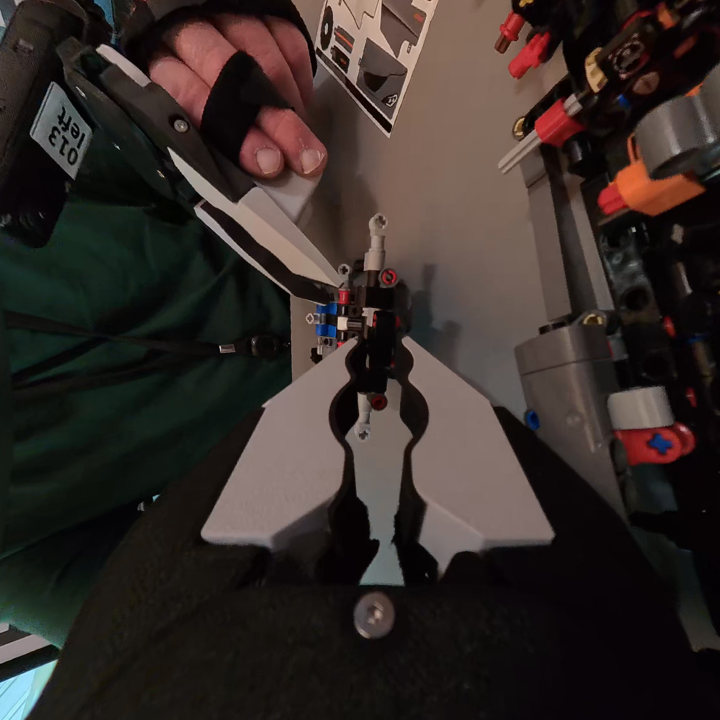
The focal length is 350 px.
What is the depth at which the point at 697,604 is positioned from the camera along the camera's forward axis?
90 millimetres

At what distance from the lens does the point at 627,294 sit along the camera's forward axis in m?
0.081

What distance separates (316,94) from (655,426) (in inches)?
13.13

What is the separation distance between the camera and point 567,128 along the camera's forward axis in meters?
0.096

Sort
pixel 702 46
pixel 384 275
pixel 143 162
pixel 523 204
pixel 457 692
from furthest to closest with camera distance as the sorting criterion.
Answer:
pixel 143 162
pixel 384 275
pixel 523 204
pixel 702 46
pixel 457 692

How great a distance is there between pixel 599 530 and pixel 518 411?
0.082 metres

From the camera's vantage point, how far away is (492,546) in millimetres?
60

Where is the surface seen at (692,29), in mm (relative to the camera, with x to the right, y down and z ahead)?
(58, -57, 60)

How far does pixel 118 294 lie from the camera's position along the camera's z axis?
13.99 inches

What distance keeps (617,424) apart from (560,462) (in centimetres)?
1.4

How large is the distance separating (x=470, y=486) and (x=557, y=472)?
0.066 ft

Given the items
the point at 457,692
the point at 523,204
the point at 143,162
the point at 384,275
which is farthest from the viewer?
the point at 143,162

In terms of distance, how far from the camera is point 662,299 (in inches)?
2.97

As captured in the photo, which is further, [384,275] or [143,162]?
[143,162]

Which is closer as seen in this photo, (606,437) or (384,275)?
(606,437)

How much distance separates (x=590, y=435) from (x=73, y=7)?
0.290m

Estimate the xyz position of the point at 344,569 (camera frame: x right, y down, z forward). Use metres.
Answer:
(-0.010, 0.149, 0.244)

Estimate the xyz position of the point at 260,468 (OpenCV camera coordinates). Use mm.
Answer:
(-21, 24, 77)

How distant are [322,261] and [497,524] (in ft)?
0.535

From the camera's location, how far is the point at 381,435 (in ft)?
0.776

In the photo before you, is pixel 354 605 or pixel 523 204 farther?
pixel 523 204

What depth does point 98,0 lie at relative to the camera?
2.552m

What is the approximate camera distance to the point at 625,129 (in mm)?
93
